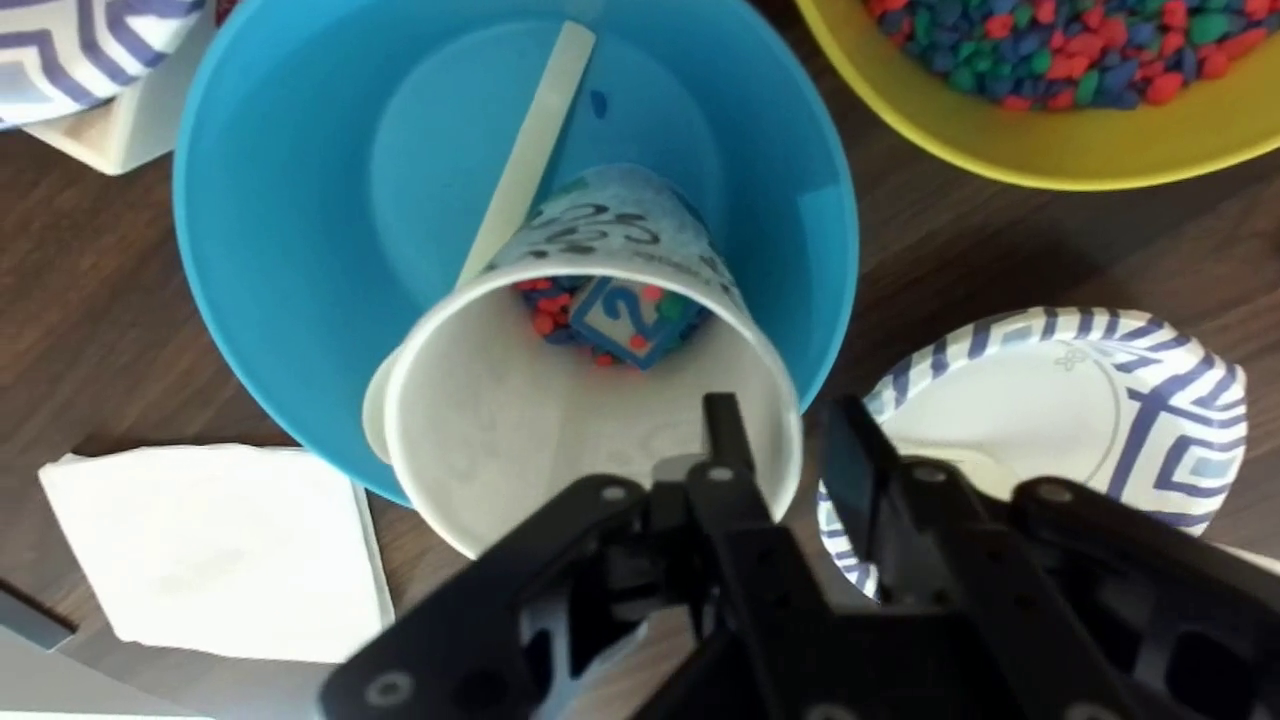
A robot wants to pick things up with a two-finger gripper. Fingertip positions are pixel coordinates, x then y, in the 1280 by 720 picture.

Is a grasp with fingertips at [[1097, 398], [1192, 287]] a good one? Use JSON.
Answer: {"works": true}

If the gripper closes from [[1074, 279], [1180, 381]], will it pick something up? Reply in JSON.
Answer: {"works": false, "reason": "too_narrow"}

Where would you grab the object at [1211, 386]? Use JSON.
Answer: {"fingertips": [[1070, 370], [1165, 273]]}

